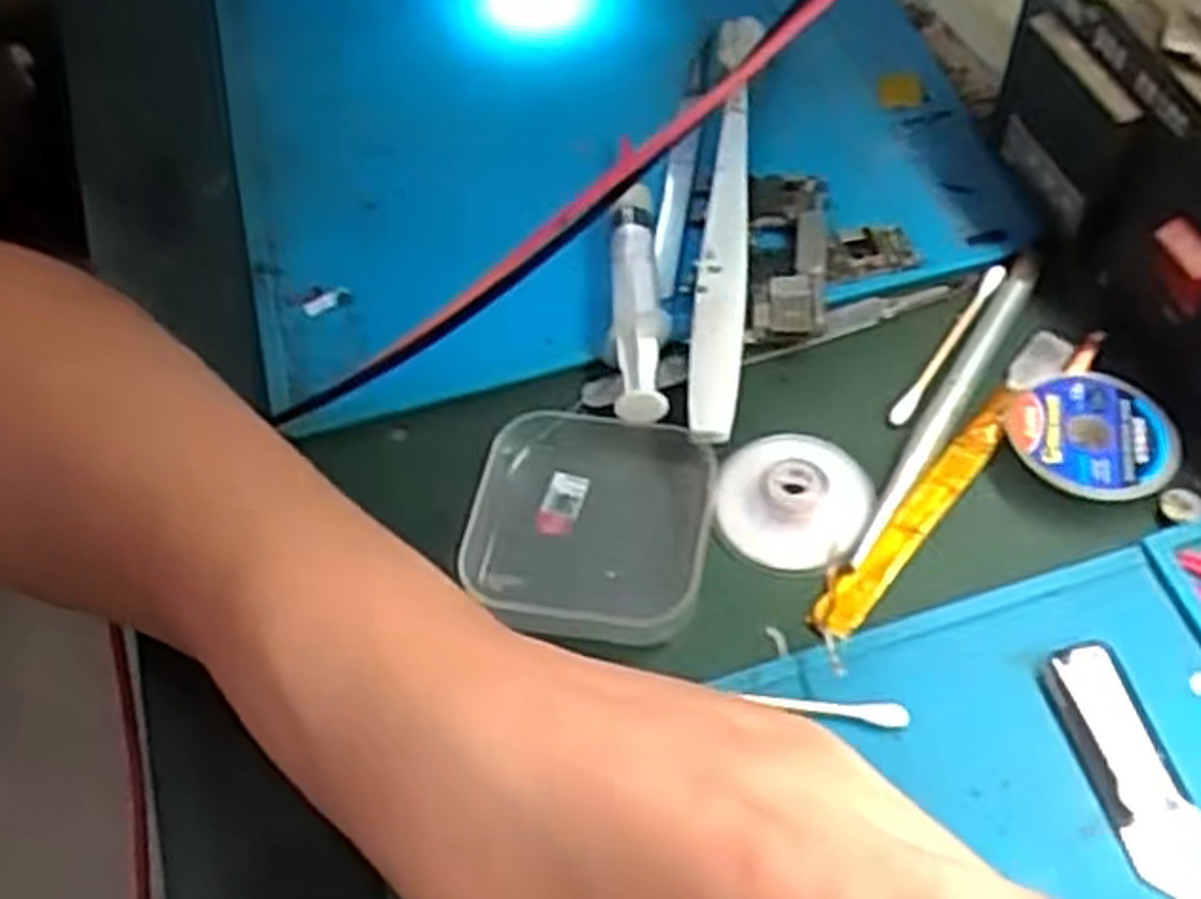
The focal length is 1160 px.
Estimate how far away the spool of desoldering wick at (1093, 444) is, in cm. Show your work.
Endpoints: (1005, 433), (1179, 435)
Physical size ≈ 4.8 cm
Size in pixels = √((1179 − 1005)² + (435 − 433)²) = 174 px
Depth = focal length × physical size ÷ size in pixels = 1160 × 4.8 ÷ 174 = 32.0 cm
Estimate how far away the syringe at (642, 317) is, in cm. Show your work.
Endpoints: (636, 185), (640, 423)
Physical size ≈ 7.2 cm
Size in pixels = √((640 − 636)² + (423 − 185)²) = 238 px
Depth = focal length × physical size ÷ size in pixels = 1160 × 7.2 ÷ 238 = 35.1 cm
